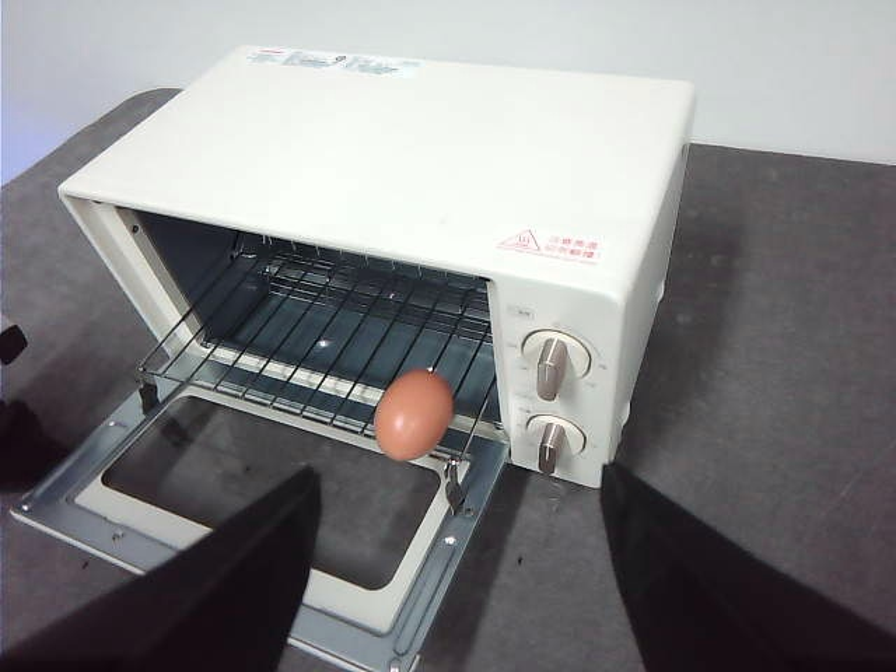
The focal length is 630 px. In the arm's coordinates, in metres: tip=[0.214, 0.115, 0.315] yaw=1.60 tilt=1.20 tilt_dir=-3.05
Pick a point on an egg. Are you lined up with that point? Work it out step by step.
Egg: at (415, 415)
Going straight down, the gripper lands: below the picture
Offset right in the picture ≈ -0.052 m
Offset up in the picture ≈ 0.163 m
Picture right, in the arm's axes = (cos(yaw), sin(yaw)) = (cos(1.60), sin(1.60)) = (-0.029, 1.000)
Picture up, in the arm's axes = (-sin(yaw), cos(yaw)) = (-1.000, -0.029)
Move = offset right × picture right + offset up × picture up = -0.052 × (-0.029, 1.000) + 0.163 × (-1.000, -0.029) = (-0.161, -0.057) m
New position = tip + move = (0.214, 0.115) + (-0.161, -0.057) = (0.053, 0.058) m
Distance to move = √((-0.161)² + (-0.057)²) = 0.171 m
Lined up (within 0.02 m)? 0.171 ≥ 0.02, so no
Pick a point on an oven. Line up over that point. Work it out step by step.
Oven: at (420, 154)
Going straight down, the gripper lands: below the picture
Offset right in the picture ≈ -0.035 m
Offset up in the picture ≈ 0.276 m
Picture right, in the arm's axes = (cos(yaw), sin(yaw)) = (cos(1.60), sin(1.60)) = (-0.029, 1.000)
Picture up, in the arm's axes = (-sin(yaw), cos(yaw)) = (-1.000, -0.029)
Move = offset right × picture right + offset up × picture up = -0.035 × (-0.029, 1.000) + 0.276 × (-1.000, -0.029) = (-0.275, -0.043) m
New position = tip + move = (0.214, 0.115) + (-0.275, -0.043) = (-0.061, 0.072) m
Distance to move = √((-0.275)² + (-0.043)²) = 0.278 m
Lined up before moving (within 0.02 m)? 0.278 ≥ 0.02, so no
